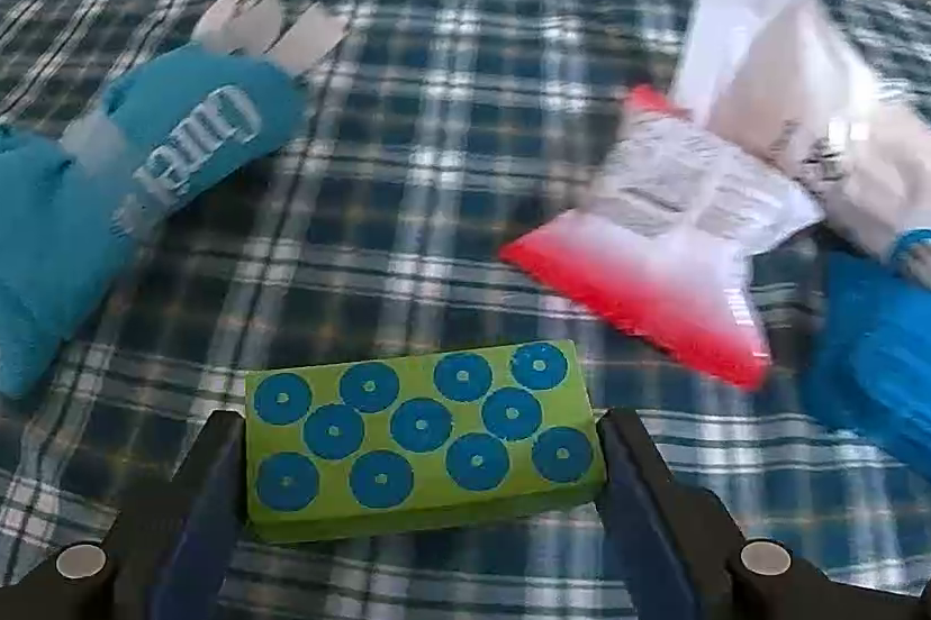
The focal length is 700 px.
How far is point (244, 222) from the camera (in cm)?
18.1
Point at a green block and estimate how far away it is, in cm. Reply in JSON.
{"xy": [401, 444], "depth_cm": 11.2}
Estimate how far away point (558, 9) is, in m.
0.253
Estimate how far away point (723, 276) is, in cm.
14.7
